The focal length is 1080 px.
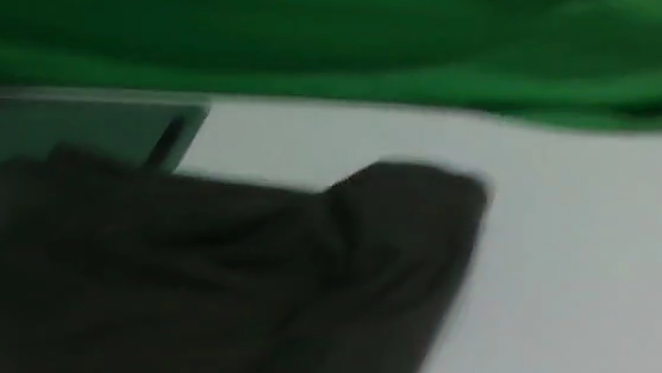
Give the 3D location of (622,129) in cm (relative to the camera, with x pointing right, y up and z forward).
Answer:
(17.3, 3.3, 67.3)

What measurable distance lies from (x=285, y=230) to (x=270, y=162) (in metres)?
0.11

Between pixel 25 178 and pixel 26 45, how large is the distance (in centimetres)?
16.8

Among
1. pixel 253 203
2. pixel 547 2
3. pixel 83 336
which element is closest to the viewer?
pixel 83 336

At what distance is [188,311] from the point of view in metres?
0.53

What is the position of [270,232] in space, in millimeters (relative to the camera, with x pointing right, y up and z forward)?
(-32, -25, 578)

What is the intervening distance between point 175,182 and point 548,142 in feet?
0.74

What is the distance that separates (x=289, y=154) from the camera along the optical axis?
0.68 metres

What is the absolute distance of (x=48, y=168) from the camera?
0.67 meters

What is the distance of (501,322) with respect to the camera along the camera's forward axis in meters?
0.55

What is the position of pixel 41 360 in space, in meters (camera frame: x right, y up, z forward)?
(-0.134, -0.081, 0.488)

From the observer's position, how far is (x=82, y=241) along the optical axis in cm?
59.8

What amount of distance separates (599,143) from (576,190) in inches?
1.96

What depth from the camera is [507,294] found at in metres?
0.56

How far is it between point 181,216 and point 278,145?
111mm

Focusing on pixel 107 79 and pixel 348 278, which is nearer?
pixel 348 278

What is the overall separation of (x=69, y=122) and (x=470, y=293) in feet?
1.05

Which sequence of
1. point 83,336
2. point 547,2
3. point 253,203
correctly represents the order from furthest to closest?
point 547,2 → point 253,203 → point 83,336

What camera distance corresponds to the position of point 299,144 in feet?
2.27

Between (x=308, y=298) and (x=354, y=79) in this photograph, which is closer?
(x=308, y=298)

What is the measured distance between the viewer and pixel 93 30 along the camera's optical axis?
30.40 inches

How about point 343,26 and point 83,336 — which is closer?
point 83,336

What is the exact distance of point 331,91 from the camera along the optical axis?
0.74m
